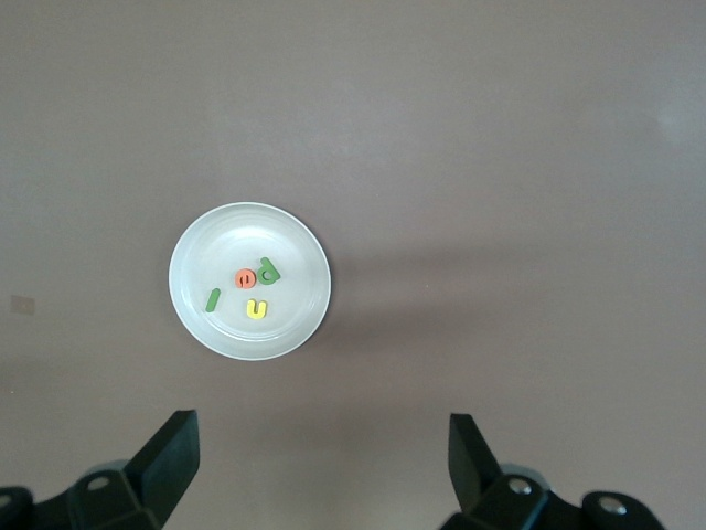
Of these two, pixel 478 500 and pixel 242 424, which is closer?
pixel 478 500

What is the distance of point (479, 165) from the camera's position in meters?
0.521

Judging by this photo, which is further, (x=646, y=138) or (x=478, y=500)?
(x=646, y=138)

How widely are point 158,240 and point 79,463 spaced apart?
1.116ft

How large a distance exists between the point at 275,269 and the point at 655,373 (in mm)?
522

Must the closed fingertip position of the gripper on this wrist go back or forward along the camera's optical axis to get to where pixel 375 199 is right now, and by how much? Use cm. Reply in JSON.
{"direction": "forward", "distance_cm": 36.5}

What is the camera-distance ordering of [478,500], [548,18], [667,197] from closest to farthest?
[478,500], [548,18], [667,197]

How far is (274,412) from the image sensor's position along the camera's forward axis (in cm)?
57.6

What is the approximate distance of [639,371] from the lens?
22.24 inches

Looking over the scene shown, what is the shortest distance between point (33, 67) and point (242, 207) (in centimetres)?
29.6

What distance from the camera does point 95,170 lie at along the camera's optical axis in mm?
523

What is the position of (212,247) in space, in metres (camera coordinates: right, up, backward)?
(-0.180, 0.024, -0.534)

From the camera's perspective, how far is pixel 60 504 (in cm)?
10.3

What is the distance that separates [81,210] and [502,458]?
25.36 inches

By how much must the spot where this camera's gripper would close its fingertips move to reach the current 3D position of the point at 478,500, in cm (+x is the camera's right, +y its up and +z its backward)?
(4.1, 0.2, 6.0)

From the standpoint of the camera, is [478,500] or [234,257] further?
[234,257]

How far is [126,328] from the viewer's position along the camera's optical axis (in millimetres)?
557

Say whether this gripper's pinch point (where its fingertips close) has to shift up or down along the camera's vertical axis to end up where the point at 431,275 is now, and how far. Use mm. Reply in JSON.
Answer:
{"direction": "up", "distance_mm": 49}

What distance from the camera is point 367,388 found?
0.570 m

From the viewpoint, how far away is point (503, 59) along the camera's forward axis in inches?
19.70

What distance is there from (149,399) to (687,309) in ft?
2.373

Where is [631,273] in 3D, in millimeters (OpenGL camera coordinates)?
(354, -8, -544)

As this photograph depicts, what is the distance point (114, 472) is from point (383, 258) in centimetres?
44.7

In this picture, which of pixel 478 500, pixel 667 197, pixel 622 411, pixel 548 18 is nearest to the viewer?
pixel 478 500

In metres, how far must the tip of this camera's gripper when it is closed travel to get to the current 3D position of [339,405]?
0.430

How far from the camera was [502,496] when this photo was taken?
3.97 inches

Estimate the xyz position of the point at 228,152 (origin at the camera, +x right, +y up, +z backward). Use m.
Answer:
(-0.155, 0.139, -0.519)
